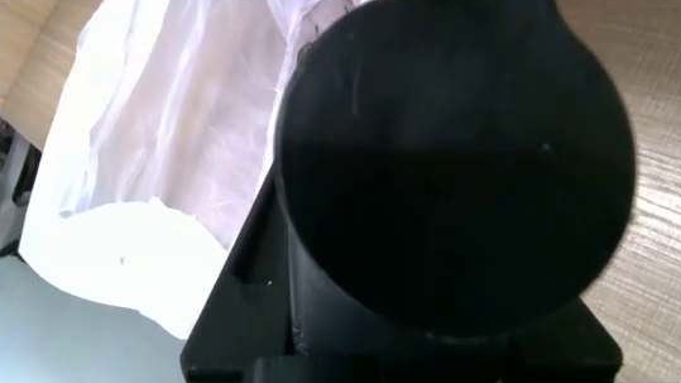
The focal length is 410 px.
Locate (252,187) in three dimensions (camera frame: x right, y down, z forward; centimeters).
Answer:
(-7.7, -0.4, 35.9)

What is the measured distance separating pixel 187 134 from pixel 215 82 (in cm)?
5.6

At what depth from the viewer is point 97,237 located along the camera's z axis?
0.289 metres

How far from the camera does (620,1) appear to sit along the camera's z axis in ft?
0.870

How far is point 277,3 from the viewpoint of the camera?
374mm

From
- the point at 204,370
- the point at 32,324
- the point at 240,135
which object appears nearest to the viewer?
the point at 204,370

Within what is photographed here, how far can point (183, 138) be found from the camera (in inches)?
15.05

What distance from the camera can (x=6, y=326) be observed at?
1273mm

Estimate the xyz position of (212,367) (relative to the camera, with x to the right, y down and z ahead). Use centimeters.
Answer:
(-2.1, 2.9, 6.8)

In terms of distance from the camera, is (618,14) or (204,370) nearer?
(204,370)

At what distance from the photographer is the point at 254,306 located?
76 millimetres

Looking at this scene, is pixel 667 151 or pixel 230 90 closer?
pixel 667 151

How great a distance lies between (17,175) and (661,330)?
1674 mm

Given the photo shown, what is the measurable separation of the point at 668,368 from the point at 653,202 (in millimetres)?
88

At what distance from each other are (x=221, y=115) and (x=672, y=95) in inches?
13.30

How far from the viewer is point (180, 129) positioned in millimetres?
381

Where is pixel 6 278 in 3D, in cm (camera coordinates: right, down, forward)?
(-109.6, 28.6, 132.6)

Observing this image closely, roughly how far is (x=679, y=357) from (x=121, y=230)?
34.1 cm

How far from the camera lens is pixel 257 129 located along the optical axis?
36.7 cm

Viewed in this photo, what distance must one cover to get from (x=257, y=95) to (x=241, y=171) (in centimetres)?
7.1

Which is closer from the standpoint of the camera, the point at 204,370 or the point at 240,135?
the point at 204,370

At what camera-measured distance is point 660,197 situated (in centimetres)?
23.6

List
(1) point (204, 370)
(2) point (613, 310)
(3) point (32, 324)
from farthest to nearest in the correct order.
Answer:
(3) point (32, 324) > (2) point (613, 310) > (1) point (204, 370)
